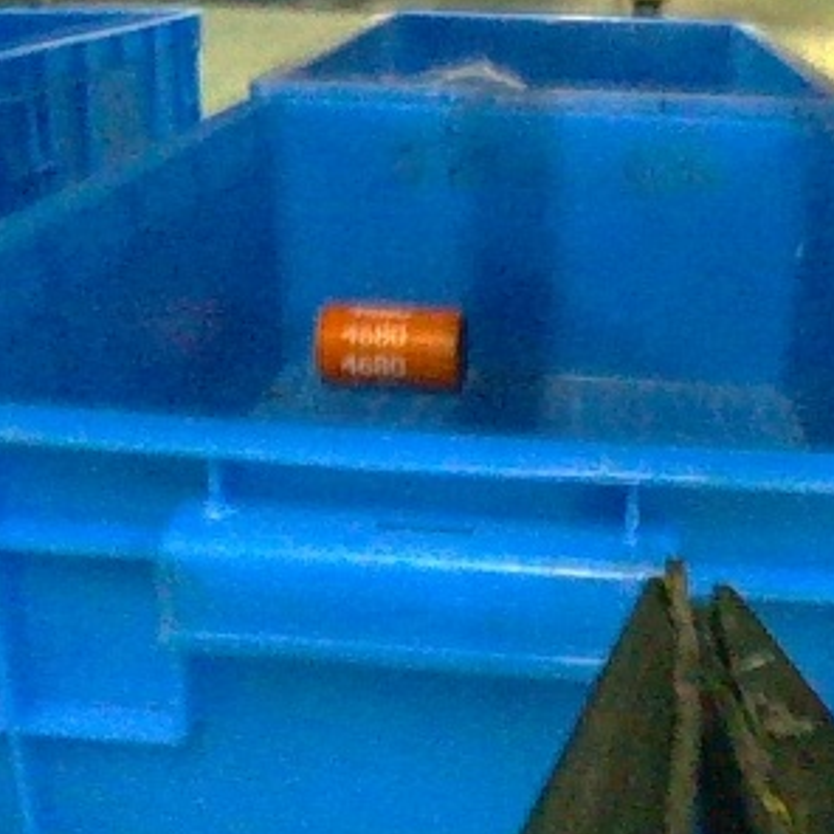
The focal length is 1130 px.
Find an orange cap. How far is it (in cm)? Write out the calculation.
Position in the image: (387, 345)
Edge pixels: (313, 343), (463, 349)
Apparent size = sqrt((463 - 313)**2 + (349 - 343)**2) = 150 px
Real size ~ 8.1 cm
Depth = focal length * real size / apparent size = 1130 * 8.1 / 150 = 61.0 cm
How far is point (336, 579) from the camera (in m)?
0.220
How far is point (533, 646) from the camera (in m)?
0.223
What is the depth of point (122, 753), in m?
0.259
